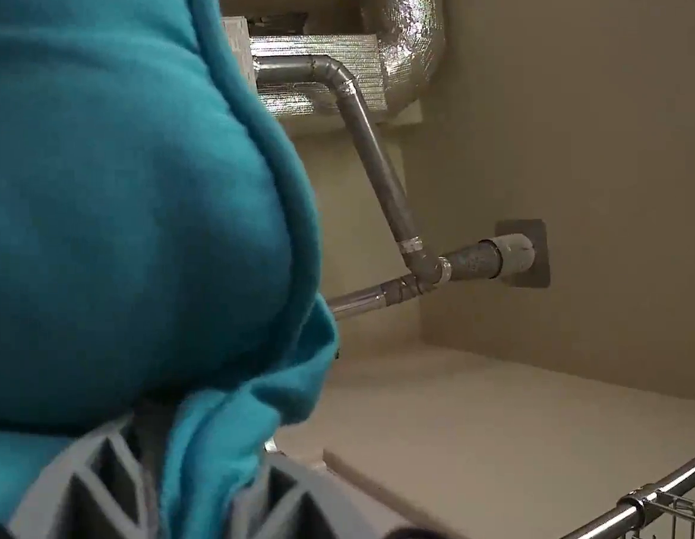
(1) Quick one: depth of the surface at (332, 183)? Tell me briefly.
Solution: 2.97 meters or so.
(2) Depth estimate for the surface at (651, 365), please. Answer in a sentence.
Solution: I'd say 2.24 meters.
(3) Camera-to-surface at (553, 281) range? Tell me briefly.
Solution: Estimated at 2.55 meters.
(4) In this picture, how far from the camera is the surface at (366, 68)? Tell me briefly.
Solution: Close to 2.42 meters.
